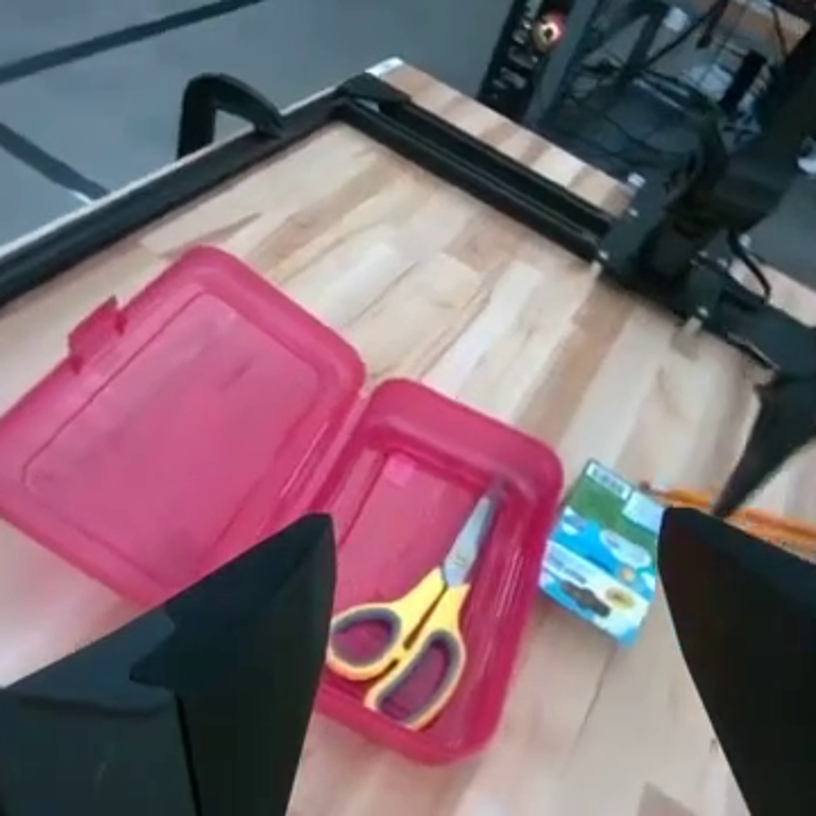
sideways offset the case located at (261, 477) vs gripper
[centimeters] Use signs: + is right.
-10.7

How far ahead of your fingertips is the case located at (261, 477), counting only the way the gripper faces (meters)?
0.295

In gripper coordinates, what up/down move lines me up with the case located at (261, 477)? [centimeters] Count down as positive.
12.5

